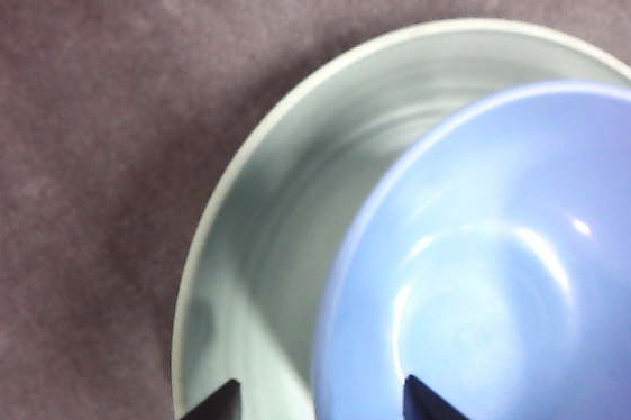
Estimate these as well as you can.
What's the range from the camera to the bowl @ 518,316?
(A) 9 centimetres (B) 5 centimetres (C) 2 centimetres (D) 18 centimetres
D
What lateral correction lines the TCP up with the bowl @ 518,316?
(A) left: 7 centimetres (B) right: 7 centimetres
B
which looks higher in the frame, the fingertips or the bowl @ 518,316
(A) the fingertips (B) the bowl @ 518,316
B
